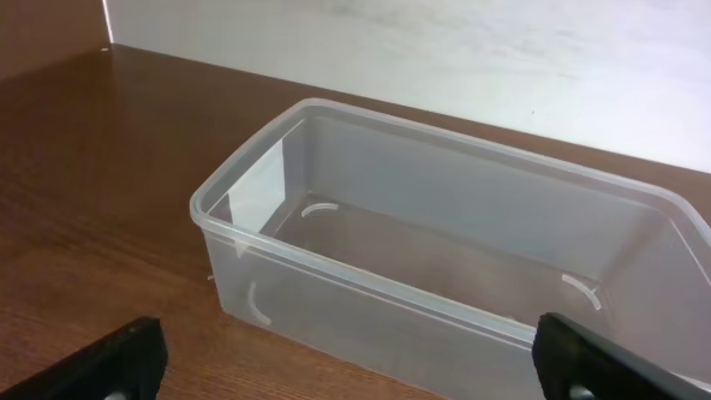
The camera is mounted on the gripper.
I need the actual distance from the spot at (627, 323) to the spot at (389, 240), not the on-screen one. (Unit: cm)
My estimate is 20.3 centimeters.
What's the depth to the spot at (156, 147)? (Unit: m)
Depth: 0.436 meters.
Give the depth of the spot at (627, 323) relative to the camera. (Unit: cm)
I'd say 31.2 centimeters.
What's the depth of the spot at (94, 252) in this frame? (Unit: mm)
308 millimeters.
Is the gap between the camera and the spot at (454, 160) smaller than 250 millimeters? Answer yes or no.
no
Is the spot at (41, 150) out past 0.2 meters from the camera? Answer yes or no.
yes
